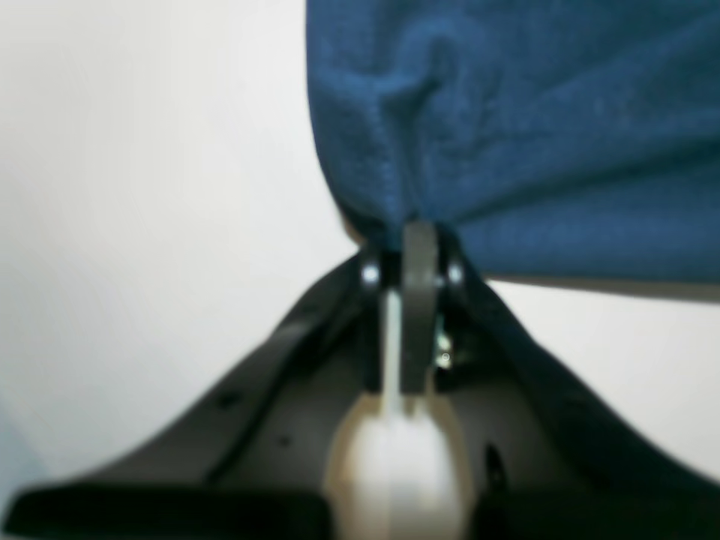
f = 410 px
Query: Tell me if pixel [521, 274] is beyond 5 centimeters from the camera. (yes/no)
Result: Yes
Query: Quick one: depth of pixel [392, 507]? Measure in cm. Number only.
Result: 12.2
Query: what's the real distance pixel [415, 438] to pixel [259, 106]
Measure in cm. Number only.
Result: 10.7
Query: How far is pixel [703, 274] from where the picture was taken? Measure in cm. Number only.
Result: 10.5
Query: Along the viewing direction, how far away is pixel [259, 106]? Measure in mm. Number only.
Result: 120
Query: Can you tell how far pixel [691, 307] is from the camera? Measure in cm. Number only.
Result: 11.3
